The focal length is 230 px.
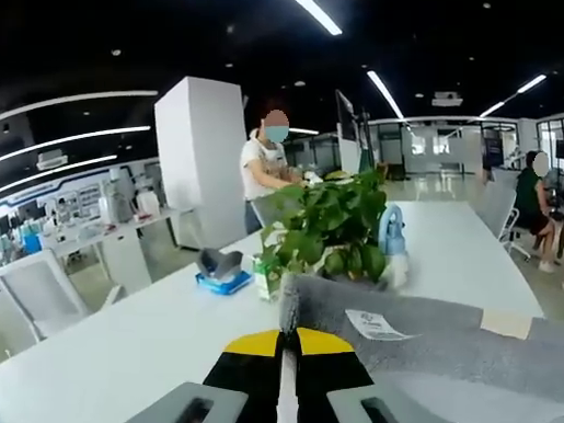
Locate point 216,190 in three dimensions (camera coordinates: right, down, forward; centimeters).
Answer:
(-91.7, -30.1, 314.8)

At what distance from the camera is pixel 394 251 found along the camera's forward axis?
0.504 metres

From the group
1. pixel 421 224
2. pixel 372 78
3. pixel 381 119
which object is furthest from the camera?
pixel 381 119

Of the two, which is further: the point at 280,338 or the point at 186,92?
the point at 186,92

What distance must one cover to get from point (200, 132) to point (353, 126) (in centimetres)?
212.1

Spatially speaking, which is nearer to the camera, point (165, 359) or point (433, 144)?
point (165, 359)

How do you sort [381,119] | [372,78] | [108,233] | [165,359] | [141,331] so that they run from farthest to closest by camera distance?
[381,119] > [372,78] > [108,233] > [141,331] > [165,359]

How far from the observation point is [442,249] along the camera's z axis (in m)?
0.665

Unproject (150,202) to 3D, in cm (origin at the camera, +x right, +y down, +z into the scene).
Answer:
(-175.6, -14.3, 275.0)

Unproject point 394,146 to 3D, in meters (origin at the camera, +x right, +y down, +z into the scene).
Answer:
(3.126, -1.869, 5.793)

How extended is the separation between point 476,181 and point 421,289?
631.0cm

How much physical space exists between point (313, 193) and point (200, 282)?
453mm

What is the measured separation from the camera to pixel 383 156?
239.67 inches

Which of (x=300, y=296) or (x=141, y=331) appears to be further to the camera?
(x=141, y=331)

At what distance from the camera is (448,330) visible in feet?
0.347

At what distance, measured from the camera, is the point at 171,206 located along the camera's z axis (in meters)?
3.507

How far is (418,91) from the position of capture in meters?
4.132

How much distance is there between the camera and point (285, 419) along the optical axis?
23.4 centimetres

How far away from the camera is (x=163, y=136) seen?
331.5 centimetres

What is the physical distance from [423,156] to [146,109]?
667.4 centimetres

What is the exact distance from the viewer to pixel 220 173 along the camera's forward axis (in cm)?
321.5

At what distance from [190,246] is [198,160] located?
4.389 ft

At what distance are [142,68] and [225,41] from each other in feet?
4.040
